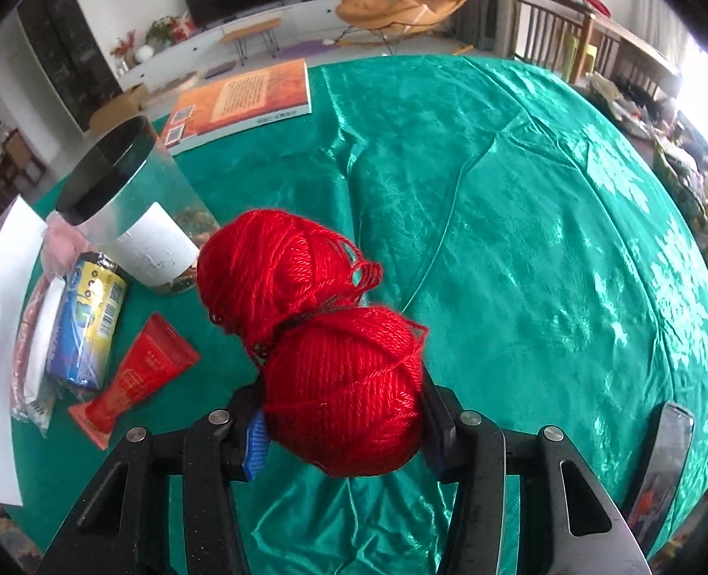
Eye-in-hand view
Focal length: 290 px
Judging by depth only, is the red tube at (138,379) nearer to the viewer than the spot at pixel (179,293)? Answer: yes
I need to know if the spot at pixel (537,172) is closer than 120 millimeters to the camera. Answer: no
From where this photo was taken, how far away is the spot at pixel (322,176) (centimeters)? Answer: Estimated at 23.7 centimeters.
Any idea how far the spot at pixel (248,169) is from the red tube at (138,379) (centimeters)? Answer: They're about 21.3 centimeters apart.
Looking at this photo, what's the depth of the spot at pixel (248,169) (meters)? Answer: Maybe 0.257 meters.
